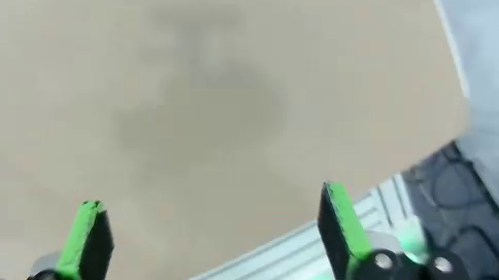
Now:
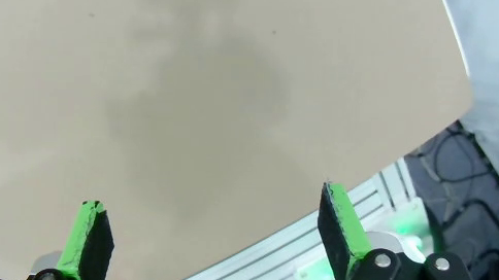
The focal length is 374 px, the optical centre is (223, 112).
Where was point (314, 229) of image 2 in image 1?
[311, 242]
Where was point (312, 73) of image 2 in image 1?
[319, 88]
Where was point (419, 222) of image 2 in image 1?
[416, 240]
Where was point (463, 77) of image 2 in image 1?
[461, 98]
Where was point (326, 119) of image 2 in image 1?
[330, 133]
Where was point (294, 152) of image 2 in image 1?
[299, 163]
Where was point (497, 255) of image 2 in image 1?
out of view
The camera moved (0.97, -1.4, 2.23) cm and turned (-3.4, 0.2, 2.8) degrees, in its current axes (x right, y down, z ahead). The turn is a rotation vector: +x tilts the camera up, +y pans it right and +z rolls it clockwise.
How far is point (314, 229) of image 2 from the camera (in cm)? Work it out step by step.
In image 1: (311, 242)
Lens distortion: too large to triangulate
Estimated depth ≈ 56.3 cm
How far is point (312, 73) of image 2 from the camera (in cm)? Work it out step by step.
In image 1: (319, 88)
Lens distortion: small
With the camera's turn undone = (319, 88) rotated by (3.4, -0.2, -2.8) degrees = (316, 61)
Parallax in y = 61 − 73 = -12 px
Pixels from centre = 61 − 112 = -51 px
Depth = (focal length × move down − pixels from centre × move ahead) / parallax = (374 × (-1.4) − (-51) × 2.23) / (-12) = (-523.6 − (-113.73)) / (-12) = -409.87 / (-12) = 34.2 cm
